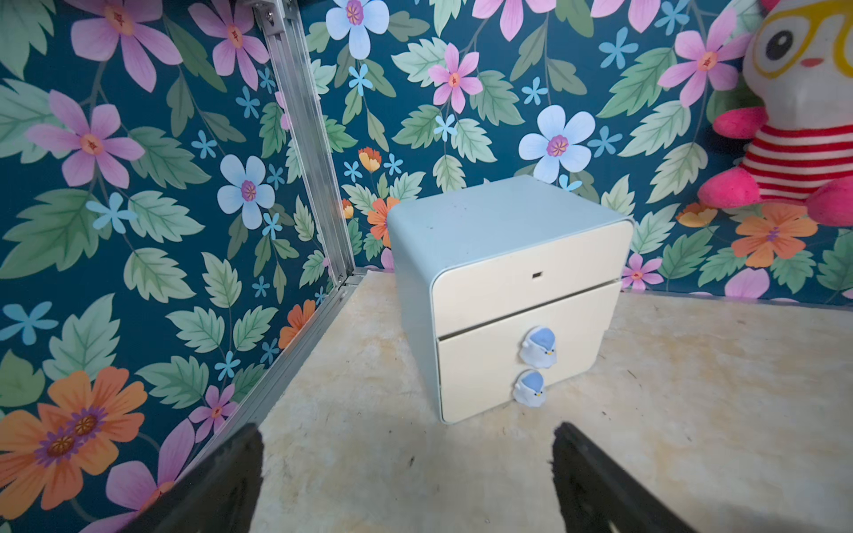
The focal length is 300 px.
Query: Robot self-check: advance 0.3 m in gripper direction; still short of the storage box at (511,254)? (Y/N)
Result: N
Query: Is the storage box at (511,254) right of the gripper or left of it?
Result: right
